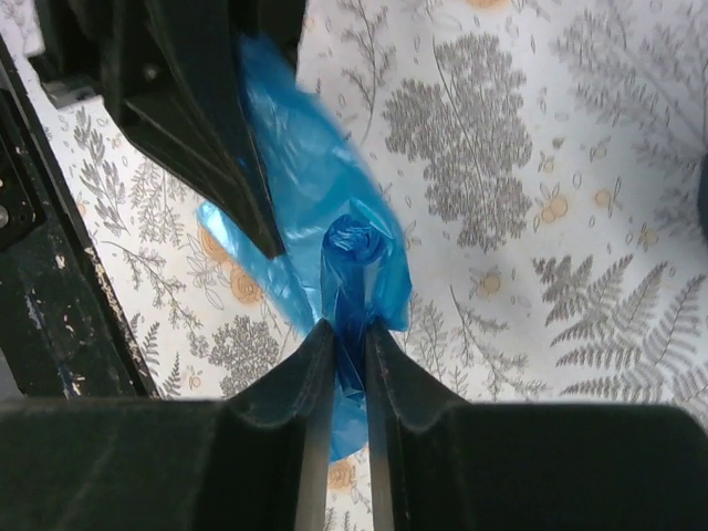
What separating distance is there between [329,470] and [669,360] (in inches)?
8.96

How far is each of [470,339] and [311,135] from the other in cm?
18.2

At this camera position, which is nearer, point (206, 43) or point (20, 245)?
point (206, 43)

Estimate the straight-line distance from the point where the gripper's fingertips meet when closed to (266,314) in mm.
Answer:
179

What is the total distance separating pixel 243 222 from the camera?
173 mm

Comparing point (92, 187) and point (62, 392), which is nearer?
point (92, 187)

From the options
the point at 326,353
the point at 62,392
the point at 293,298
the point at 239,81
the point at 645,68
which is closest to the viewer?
the point at 326,353

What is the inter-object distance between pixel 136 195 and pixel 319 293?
24.7 cm

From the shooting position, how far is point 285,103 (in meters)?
0.14

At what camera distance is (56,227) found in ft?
1.22

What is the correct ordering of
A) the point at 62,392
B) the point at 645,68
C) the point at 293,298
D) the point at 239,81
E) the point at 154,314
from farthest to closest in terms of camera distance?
the point at 62,392 → the point at 154,314 → the point at 645,68 → the point at 293,298 → the point at 239,81

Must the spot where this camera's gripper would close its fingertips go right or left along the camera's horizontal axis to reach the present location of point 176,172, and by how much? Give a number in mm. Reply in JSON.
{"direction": "left", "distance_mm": 70}

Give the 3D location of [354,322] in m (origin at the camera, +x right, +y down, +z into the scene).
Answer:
(0.000, 0.016, 0.138)

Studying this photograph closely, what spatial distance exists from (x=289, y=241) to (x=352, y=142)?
0.15m

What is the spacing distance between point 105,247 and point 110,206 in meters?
0.03

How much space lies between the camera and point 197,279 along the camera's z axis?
13.03 inches

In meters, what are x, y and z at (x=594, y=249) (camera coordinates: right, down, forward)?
(0.140, -0.012, 0.252)

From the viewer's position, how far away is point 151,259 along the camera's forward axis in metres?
0.34

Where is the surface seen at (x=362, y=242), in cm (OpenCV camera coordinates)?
(0.2, -0.9, 13.5)

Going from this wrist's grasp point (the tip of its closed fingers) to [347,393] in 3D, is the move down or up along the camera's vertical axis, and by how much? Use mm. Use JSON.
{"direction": "down", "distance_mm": 22}

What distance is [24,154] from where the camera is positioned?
0.37m

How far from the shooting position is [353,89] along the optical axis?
0.942 feet

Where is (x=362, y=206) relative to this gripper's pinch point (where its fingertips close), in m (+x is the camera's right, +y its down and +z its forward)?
(0.004, -0.040, -0.010)

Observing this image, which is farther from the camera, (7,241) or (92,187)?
(7,241)

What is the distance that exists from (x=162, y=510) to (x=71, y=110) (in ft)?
1.38

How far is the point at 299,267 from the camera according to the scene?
0.17m

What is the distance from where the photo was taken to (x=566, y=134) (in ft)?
0.83
